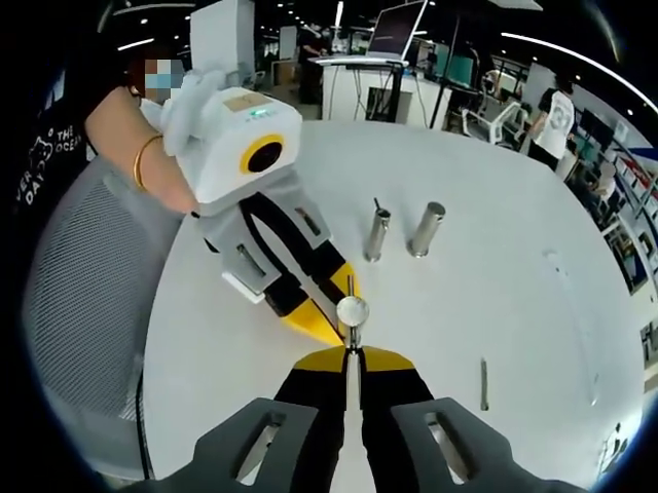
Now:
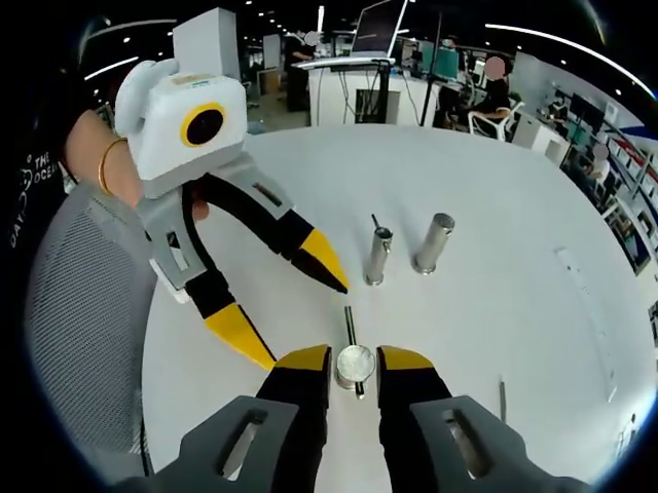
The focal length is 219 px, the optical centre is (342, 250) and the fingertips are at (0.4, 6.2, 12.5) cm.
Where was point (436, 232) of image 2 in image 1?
[428, 219]
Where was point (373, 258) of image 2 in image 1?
[373, 235]
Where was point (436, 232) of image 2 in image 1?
[429, 219]
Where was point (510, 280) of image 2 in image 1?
[495, 271]
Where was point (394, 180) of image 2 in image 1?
[397, 174]
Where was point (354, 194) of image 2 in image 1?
[360, 182]
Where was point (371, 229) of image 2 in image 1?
[372, 210]
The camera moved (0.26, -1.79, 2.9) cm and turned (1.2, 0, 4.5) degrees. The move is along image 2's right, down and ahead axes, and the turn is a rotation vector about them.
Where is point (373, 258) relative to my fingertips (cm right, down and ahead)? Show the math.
Same point in image 1: (373, 235)
Lens distortion: small
With the camera's turn undone = (373, 235) rotated by (-1.2, 0, -4.5) degrees = (372, 237)
Parallax in y = 237 - 258 = -21 px
Pixels from centre = 237 - 250 = -13 px
Depth = (focal length * move down - pixels from centre * move ahead) / parallax = (219 * (-1.79) - (-13) * 2.9) / (-21) = (-392.01 - (-37.7)) / (-21) = -354.31 / (-21) = 16.9 cm
Right of the camera = (x - centre x) * depth / focal length = (373 - 342) * 16.9 / 219 = 2.4 cm
Down from the camera = (y - centre y) * depth / focal length = (258 - 250) * 16.9 / 219 = 0.6 cm
Offset = (right, down, depth) - fingertips = (2.4, 0.6, 16.9) - (0.4, 6.2, 12.5) = (2.0, -5.6, 4.4) cm
Is that point where the fingertips would close? no
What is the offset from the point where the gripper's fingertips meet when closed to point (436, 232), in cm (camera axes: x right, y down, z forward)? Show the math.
Same point in image 1: (429, 219)
Lens distortion: too large to triangulate
Depth: about 16.9 cm
Right of the camera: about 7.8 cm
Down from the camera: about -1.5 cm
Offset = (right, down, depth) - fingertips = (7.8, -1.5, 16.9) - (0.4, 6.2, 12.5) = (7.4, -7.7, 4.4) cm
Is that point where the fingertips would close? no
